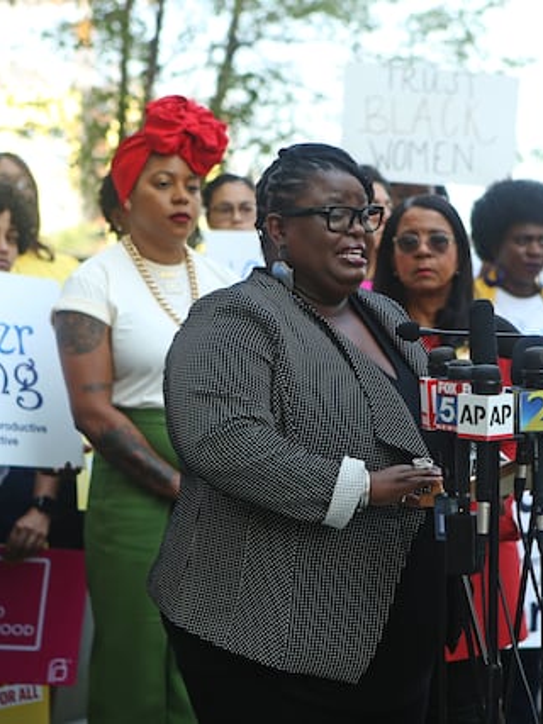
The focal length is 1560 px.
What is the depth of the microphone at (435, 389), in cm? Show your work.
Opposite edges: (437, 348), (437, 430)
Real span across the line of sight ≈ 16.5 cm
Span in pixels = 430 − 348 = 82 px
Depth = focal length × real span ÷ span in pixels = 1560 × 16.5 ÷ 82 = 313.9 cm
